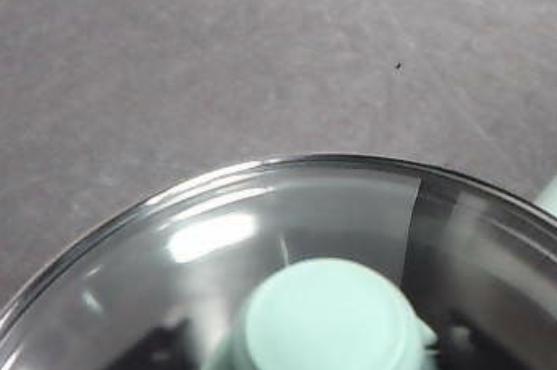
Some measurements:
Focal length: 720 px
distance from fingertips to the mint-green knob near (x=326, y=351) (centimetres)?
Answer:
1.4 centimetres
